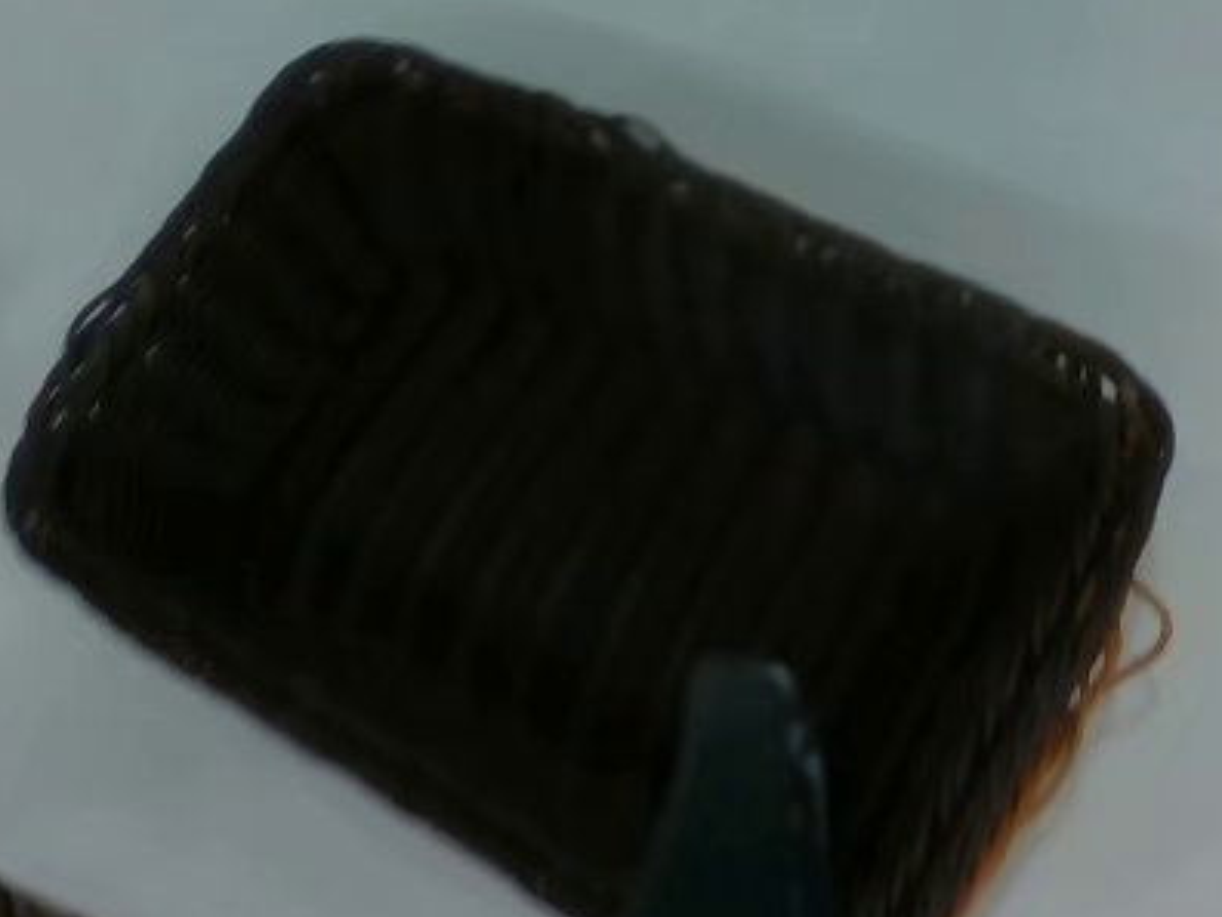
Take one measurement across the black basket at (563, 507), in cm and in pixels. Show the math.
True size ≈ 31.8 cm
Opposite edges: (125, 275), (1071, 749)
Size in pixels = √((1071 - 125)² + (749 - 275)²) = 1058 px
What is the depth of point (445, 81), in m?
0.61
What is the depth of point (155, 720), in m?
0.67
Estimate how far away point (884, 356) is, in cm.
56.9
